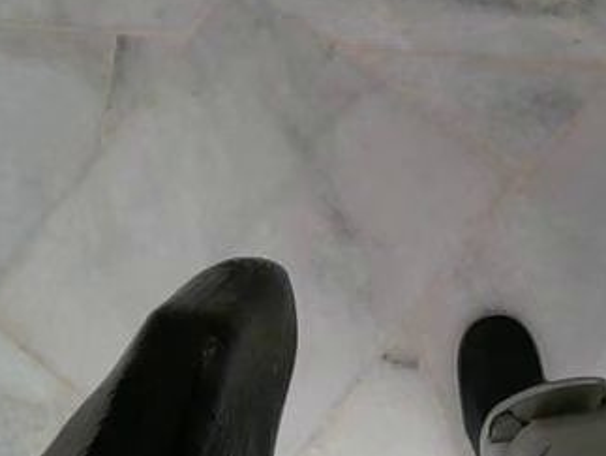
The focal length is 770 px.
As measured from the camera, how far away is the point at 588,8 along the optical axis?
2.139 ft

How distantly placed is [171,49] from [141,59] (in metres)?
0.030

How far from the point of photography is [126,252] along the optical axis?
2.380 feet

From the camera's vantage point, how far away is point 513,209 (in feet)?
2.134

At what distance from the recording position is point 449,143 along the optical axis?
667 mm

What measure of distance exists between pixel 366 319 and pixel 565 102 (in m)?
0.259

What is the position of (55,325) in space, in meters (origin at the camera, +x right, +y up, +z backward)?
(-0.223, -0.089, -0.735)

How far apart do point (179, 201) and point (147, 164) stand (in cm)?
4.7

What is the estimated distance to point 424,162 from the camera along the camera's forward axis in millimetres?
671

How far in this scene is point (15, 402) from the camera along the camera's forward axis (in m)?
0.737

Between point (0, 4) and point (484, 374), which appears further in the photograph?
point (0, 4)

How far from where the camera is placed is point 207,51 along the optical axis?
0.723 m

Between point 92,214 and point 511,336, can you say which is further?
point 92,214

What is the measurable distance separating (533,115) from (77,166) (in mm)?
420

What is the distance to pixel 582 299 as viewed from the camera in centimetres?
63.2

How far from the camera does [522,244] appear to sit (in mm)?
646

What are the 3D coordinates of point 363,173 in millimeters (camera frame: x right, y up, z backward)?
(55, 48, -682)

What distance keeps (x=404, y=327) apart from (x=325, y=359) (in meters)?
0.075

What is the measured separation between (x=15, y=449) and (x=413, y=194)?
0.428m

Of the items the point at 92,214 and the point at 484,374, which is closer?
the point at 484,374

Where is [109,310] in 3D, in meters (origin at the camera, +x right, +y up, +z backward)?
(-0.172, -0.075, -0.725)
